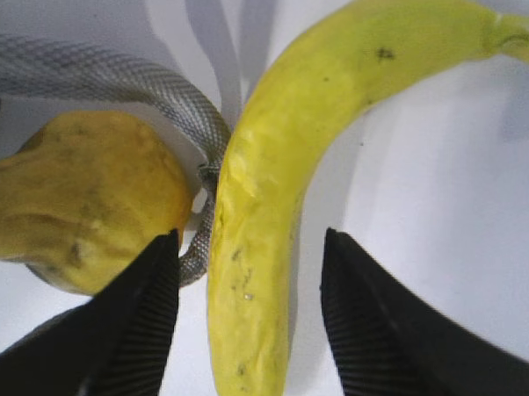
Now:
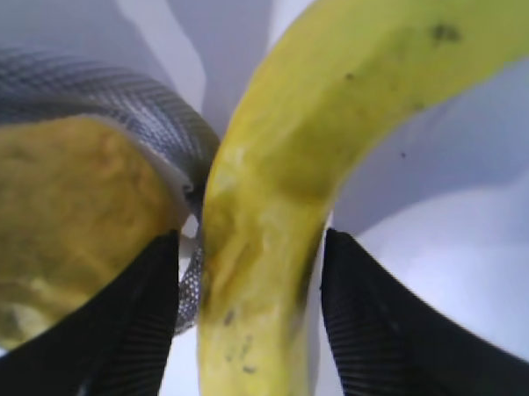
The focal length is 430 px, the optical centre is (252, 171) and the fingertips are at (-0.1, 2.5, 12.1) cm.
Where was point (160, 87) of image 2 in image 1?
[191, 85]
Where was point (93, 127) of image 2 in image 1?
[130, 118]
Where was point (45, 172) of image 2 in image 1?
[100, 145]
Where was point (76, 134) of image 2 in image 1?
[119, 121]
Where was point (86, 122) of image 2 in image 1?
[126, 113]
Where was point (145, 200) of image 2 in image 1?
[170, 172]
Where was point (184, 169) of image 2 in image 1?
[203, 149]
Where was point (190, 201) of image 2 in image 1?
[202, 178]
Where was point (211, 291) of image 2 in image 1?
[222, 235]
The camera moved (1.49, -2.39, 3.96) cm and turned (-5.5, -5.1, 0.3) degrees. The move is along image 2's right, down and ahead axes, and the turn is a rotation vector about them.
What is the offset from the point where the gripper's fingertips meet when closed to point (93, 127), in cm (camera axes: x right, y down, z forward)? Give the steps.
Match in image 1: (130, 118)
Lens distortion: small
Corrected for the turn = (130, 118) rotated by (5.5, 5.1, -0.3) degrees = (168, 78)
Shift in x = 168 - 93 = 75 px
Pixels from centre = 168 - 252 = -84 px
Depth = (focal length × move right - pixels from centre × move ahead) / shift = (430 × 1.49 - (-84) × 3.96) / 75 = (640.7 - (-332.64)) / 75 = 973.34 / 75 = 13.0 cm
Right of the camera = (x - centre x) × depth / focal length = (93 - 252) × 13.0 / 430 = -4.8 cm
Down from the camera = (y - centre y) × depth / focal length = (127 - 171) × 13.0 / 430 = -1.3 cm
Offset = (right, down, depth) - fingertips = (-4.8, -1.3, 13.0) - (-0.1, 2.5, 12.1) = (-4.7, -3.8, 0.9) cm
Between the fingers? no
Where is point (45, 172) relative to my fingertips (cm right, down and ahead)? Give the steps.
Match in image 1: (100, 145)
Lens distortion: small
Corrected for the turn = (100, 145) rotated by (5.5, 5.1, -0.3) degrees = (140, 105)
Shift in x = 140 - 45 = 95 px
Pixels from centre = 140 - 252 = -112 px
Depth = (focal length × move right - pixels from centre × move ahead) / shift = (430 × 1.49 - (-112) × 3.96) / 95 = (640.7 - (-443.52)) / 95 = 1084.22 / 95 = 11.4 cm
Right of the camera = (x - centre x) × depth / focal length = (45 - 252) × 11.4 / 430 = -5.5 cm
Down from the camera = (y - centre y) × depth / focal length = (172 - 171) × 11.4 / 430 = 0.0 cm
Offset = (right, down, depth) - fingertips = (-5.5, 0.0, 11.4) - (-0.1, 2.5, 12.1) = (-5.4, -2.5, -0.7) cm
Between the fingers? no
